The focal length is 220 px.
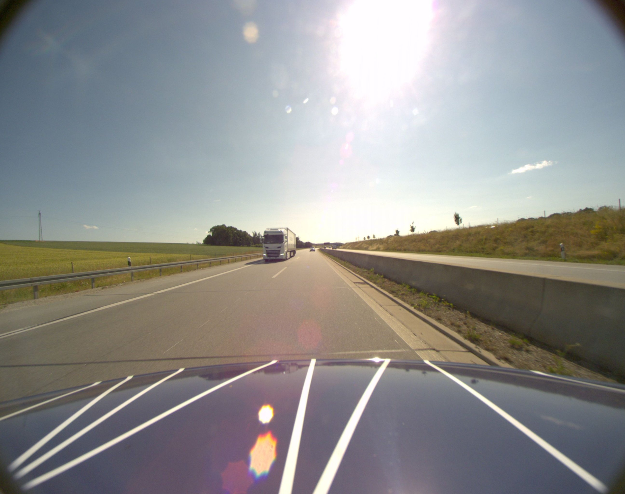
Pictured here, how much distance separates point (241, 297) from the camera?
299 inches

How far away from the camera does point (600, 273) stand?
8.84 meters

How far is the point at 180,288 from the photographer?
9.74 metres

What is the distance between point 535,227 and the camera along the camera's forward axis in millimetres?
21386

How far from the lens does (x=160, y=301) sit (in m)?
7.35

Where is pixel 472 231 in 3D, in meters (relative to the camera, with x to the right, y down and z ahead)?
(22.13, -2.49, 30.70)

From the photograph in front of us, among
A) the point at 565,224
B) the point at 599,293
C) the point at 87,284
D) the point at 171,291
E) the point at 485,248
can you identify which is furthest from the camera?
the point at 485,248

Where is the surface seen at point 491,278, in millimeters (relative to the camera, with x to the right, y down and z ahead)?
(6872, 1122, 8493)

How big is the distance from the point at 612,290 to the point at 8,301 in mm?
20686

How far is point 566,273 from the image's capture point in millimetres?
9292

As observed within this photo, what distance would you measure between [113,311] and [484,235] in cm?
3429

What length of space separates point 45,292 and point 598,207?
3717 centimetres

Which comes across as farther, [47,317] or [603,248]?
[603,248]

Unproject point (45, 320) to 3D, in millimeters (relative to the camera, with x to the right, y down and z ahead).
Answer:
(-6822, 1806, 5590)

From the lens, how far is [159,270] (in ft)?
46.0

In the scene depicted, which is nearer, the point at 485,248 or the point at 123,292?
the point at 123,292

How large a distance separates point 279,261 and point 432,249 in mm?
24572

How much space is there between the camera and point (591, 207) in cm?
1834

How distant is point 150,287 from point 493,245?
98.7 ft

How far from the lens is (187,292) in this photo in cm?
868

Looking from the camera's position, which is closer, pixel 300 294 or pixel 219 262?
pixel 300 294

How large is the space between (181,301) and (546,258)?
81.3ft

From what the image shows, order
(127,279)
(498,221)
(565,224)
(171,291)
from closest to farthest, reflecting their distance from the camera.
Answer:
1. (171,291)
2. (127,279)
3. (565,224)
4. (498,221)
